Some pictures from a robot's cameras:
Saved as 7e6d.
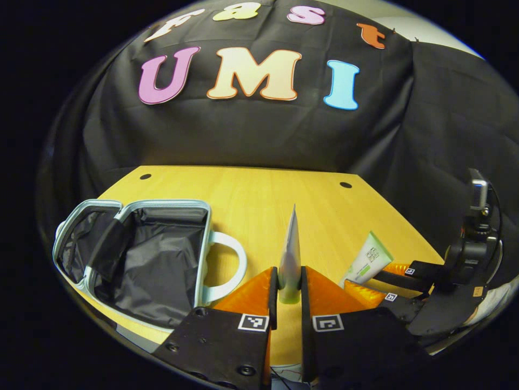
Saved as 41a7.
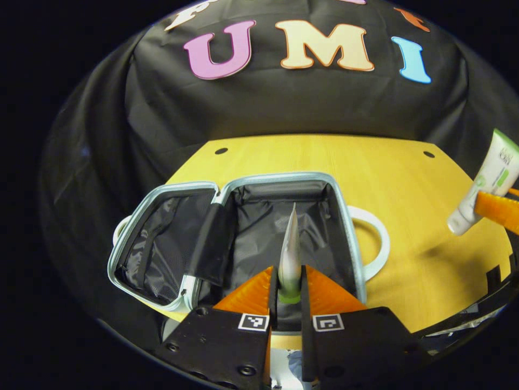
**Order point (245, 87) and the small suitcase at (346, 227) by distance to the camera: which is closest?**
small suitcase at (346, 227)

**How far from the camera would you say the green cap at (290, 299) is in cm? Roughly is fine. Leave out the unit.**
11

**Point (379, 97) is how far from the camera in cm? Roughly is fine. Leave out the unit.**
45

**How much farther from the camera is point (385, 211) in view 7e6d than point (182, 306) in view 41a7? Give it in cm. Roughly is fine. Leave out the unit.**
30

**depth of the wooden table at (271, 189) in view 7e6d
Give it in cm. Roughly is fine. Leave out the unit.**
57

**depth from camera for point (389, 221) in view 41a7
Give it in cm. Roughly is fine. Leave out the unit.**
28

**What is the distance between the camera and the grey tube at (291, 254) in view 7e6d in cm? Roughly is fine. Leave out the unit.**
11

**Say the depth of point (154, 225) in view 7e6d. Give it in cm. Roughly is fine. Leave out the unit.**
34

